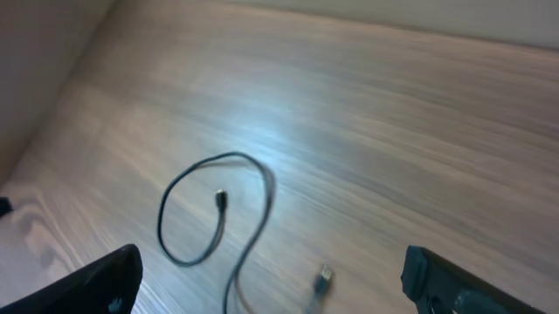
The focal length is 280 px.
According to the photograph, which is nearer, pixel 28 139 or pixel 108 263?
pixel 108 263

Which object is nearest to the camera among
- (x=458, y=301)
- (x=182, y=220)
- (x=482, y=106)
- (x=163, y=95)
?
(x=458, y=301)

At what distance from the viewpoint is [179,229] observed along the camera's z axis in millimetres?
456

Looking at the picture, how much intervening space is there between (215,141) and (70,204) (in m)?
0.371

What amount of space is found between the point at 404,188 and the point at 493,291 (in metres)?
0.293

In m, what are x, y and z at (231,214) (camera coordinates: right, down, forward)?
(-0.068, 0.087, 0.424)

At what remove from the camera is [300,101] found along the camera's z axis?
0.432 meters

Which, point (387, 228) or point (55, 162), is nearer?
point (387, 228)

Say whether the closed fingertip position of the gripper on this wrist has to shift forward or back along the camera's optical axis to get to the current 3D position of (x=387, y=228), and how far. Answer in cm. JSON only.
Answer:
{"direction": "forward", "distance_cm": 23.8}

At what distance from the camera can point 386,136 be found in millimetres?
364

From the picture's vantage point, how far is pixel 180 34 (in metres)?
0.604

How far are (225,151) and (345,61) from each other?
232 mm

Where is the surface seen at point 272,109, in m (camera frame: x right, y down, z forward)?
(-0.006, -0.074, 0.449)

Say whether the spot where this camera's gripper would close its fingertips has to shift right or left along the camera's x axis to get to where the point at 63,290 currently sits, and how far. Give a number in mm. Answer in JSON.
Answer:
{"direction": "left", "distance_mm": 47}

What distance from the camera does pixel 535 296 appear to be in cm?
26.5

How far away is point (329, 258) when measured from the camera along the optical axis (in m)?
0.350

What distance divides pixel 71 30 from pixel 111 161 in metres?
0.412

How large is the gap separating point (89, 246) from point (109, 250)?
5.9 cm

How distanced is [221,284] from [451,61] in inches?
16.86

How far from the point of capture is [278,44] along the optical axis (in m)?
0.484

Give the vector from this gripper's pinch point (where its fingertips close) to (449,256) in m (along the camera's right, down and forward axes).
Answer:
(0.185, 0.073, 0.206)

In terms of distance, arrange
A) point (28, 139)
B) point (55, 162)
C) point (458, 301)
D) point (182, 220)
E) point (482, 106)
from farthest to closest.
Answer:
point (28, 139)
point (55, 162)
point (182, 220)
point (482, 106)
point (458, 301)

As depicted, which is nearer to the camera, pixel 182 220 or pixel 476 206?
pixel 476 206

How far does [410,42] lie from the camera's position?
0.387 metres

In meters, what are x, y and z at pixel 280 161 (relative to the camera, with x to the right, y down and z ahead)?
(0.006, 0.008, 0.416)

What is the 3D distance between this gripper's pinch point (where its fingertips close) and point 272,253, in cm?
30.2

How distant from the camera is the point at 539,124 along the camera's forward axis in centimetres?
30.1
